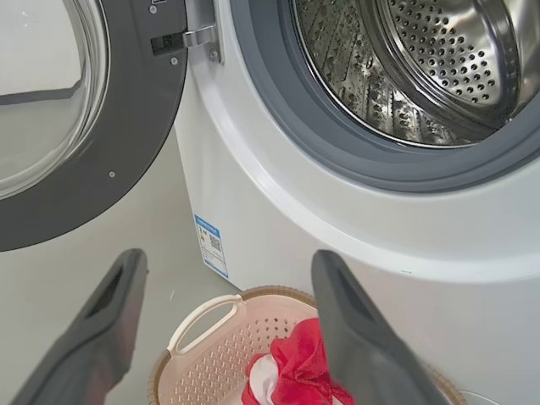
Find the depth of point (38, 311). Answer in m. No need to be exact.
0.70 m
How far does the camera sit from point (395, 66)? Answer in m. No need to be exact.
0.71 m
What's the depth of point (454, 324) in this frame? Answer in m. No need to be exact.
0.39 m
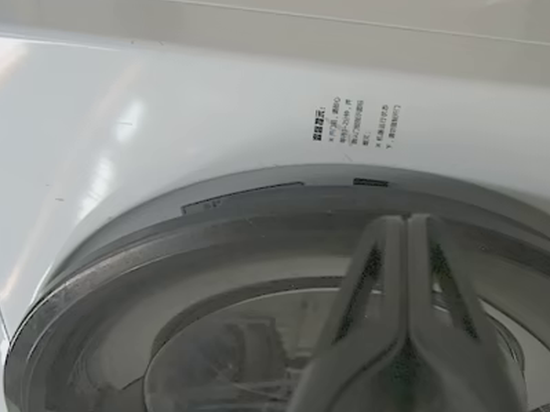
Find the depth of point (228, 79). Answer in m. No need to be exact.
0.37 m
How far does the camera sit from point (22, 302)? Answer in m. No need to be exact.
0.49 m
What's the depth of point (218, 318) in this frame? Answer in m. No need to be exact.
0.47 m
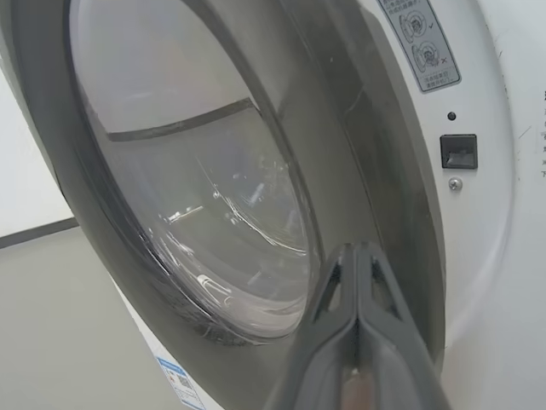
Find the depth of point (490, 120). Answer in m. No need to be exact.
0.22 m
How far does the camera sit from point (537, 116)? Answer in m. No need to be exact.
0.19 m
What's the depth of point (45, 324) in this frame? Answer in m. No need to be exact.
1.19 m
